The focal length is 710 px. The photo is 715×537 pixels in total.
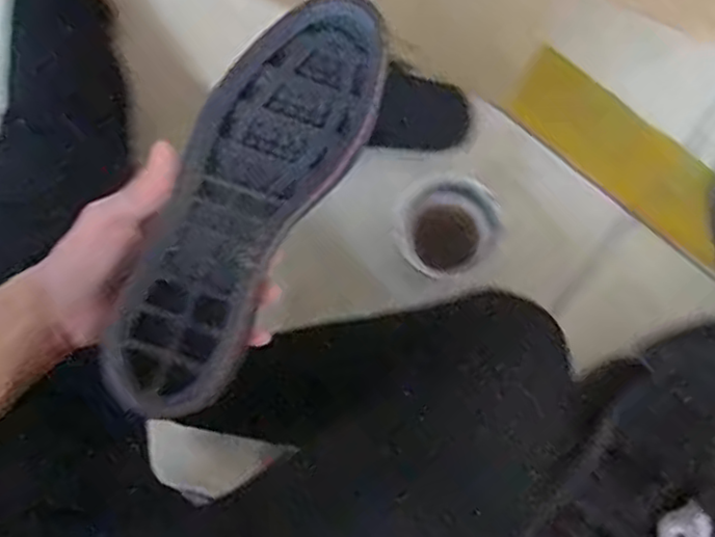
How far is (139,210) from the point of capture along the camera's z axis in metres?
0.423

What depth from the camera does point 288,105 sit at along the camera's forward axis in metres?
0.458

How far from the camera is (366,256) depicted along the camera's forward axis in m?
0.747

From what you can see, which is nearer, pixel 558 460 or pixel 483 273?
pixel 558 460

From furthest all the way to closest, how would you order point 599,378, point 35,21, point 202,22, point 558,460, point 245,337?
1. point 202,22
2. point 35,21
3. point 599,378
4. point 558,460
5. point 245,337

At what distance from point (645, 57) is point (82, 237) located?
692 millimetres

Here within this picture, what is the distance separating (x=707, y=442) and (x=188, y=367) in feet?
1.442

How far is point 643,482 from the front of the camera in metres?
0.574

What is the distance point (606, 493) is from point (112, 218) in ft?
1.408

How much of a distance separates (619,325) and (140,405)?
548 millimetres

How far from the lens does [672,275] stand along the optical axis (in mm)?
766

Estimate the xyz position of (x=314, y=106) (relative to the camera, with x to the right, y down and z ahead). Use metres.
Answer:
(-0.028, -0.105, 0.461)

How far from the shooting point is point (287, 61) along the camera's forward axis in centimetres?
45.5

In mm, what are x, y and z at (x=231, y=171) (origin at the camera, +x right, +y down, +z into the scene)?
(-79, -60, 446)

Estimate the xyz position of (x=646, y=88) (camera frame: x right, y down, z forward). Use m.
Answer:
(0.342, -0.213, 0.839)

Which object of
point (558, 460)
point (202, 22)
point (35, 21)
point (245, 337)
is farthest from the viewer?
point (202, 22)

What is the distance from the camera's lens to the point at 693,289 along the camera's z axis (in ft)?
2.488

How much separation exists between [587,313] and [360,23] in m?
0.467

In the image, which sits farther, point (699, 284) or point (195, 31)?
point (195, 31)

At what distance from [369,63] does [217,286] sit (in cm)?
16.5

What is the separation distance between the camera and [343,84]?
45.4cm

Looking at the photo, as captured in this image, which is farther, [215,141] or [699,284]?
[699,284]

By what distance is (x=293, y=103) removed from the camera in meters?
0.460
